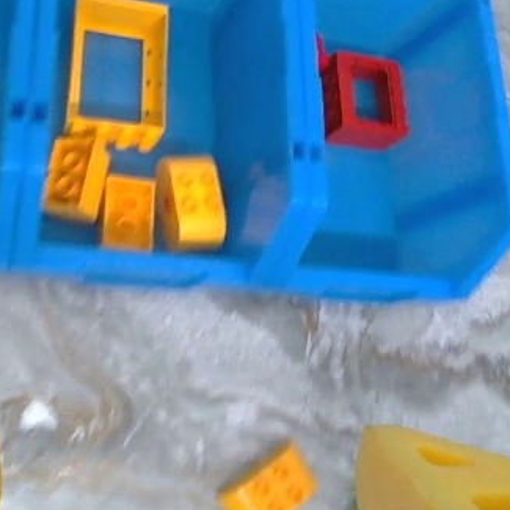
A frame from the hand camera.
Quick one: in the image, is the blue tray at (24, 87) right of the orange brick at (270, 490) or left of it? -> left
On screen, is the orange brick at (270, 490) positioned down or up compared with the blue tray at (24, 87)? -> down
